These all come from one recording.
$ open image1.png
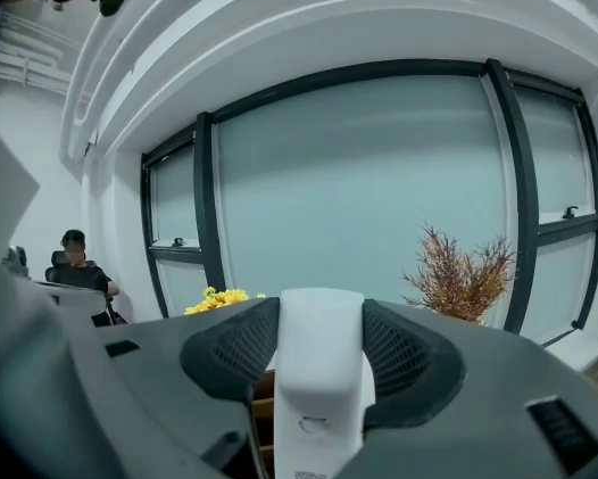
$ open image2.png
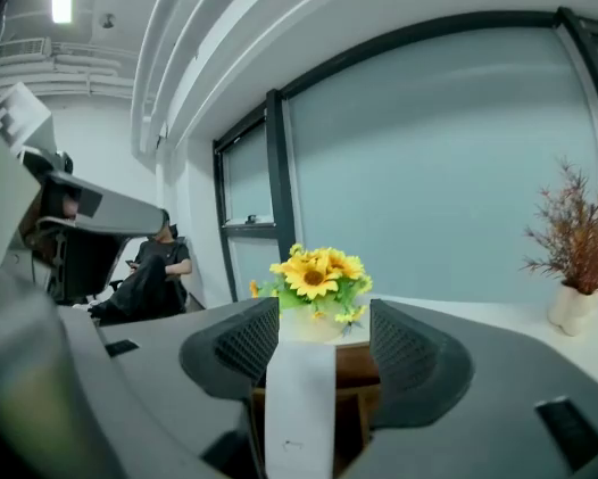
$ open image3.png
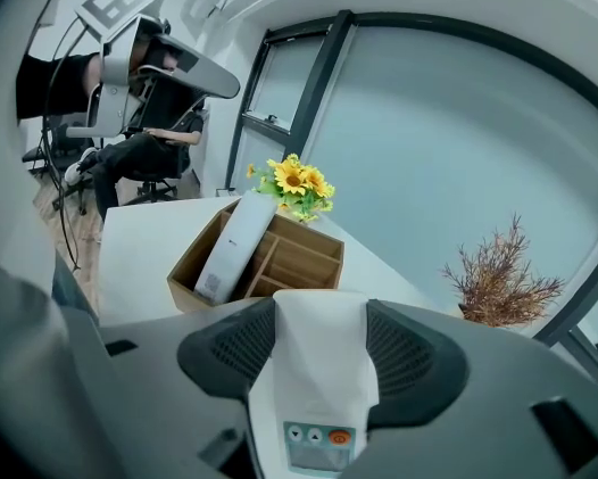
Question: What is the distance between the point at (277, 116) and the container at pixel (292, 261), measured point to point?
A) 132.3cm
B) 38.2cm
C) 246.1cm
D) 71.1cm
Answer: A)

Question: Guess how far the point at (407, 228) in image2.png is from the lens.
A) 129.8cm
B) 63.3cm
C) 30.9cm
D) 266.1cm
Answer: B)

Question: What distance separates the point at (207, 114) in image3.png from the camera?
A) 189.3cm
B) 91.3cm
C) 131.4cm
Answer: C)

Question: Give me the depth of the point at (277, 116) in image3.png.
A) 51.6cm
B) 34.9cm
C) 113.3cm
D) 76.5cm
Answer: C)

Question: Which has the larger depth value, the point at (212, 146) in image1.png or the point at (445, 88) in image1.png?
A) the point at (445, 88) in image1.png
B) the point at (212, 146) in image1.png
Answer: B)

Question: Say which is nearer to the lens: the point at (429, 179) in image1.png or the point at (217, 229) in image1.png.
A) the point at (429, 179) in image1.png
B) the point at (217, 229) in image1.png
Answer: A)

